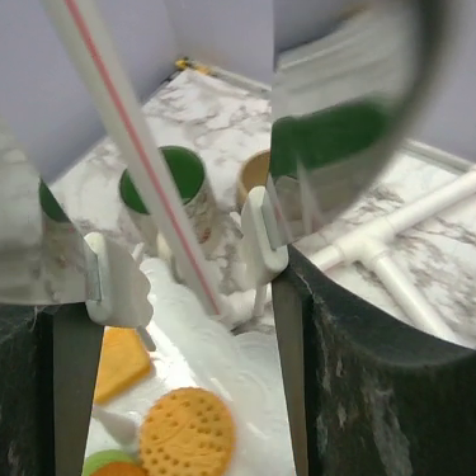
Question: Suppose the lens is sharp at the distance of the mug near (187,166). Is the round brown cookie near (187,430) blurry from being in front of the focus or behind the focus?
Answer: In front of the focus.

Question: If the camera fired its flash, would the round brown cookie catch more of that light than the mug?
Answer: Yes.

